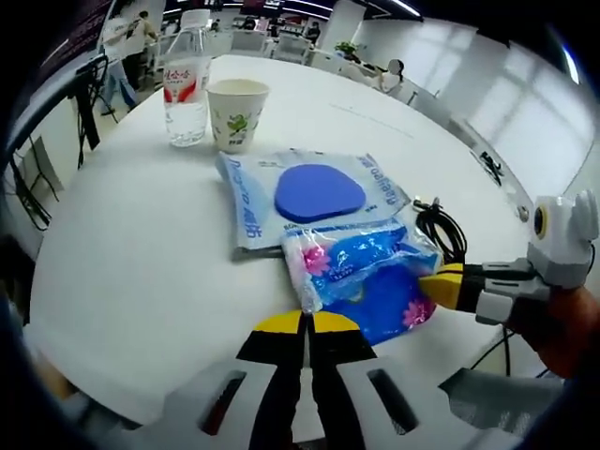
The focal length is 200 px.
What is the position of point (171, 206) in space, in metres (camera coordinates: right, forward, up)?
(-0.132, 0.160, 0.018)

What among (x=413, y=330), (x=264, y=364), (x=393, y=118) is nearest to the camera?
(x=264, y=364)

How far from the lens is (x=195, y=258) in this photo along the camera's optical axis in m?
0.143

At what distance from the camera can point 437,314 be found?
0.581 feet

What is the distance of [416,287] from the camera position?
16.3cm

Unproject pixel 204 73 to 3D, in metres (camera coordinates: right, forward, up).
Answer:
(-0.112, 0.149, 0.166)

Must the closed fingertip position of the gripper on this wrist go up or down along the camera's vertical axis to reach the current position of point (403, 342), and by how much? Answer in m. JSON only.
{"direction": "down", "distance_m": 0.062}

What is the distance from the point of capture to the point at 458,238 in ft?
0.841

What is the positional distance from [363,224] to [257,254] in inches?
4.33

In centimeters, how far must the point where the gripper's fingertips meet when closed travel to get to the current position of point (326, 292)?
2.2

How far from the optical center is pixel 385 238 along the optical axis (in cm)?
17.7

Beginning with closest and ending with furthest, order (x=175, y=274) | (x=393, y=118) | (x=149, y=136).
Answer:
(x=175, y=274) → (x=149, y=136) → (x=393, y=118)

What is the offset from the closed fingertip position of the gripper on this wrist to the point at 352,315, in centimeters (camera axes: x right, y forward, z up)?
(3.9, 1.9, -2.1)

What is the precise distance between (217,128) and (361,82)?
10.140 feet

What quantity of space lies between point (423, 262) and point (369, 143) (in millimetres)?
280

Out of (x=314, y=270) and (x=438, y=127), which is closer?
(x=314, y=270)

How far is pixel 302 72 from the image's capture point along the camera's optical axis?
2.088ft

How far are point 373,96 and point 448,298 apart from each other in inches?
35.55

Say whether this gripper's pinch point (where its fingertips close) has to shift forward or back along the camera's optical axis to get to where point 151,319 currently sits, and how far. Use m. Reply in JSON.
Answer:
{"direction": "back", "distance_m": 0.022}

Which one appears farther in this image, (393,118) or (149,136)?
(393,118)

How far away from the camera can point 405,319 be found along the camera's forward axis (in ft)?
0.499

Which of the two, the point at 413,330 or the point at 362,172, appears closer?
the point at 413,330

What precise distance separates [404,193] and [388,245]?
4.02 inches

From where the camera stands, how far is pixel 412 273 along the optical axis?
165 mm

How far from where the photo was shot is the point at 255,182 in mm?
193

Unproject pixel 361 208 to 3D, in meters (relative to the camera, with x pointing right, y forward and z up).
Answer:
(0.064, 0.227, 0.019)

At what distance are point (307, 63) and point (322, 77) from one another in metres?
2.433
